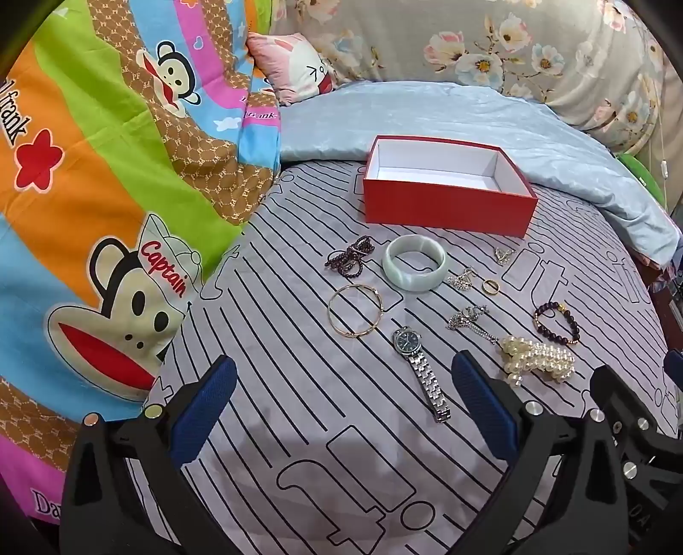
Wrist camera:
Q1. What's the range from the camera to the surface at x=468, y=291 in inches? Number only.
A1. 10.1

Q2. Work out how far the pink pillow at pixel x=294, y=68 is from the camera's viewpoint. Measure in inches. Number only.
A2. 28.8

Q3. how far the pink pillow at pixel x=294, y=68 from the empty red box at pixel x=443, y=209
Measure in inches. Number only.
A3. 33.8

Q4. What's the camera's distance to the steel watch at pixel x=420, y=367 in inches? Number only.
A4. 8.3

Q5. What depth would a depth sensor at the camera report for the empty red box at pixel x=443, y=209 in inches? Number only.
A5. 11.9

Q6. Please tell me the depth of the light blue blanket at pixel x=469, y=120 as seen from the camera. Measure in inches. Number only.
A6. 22.7

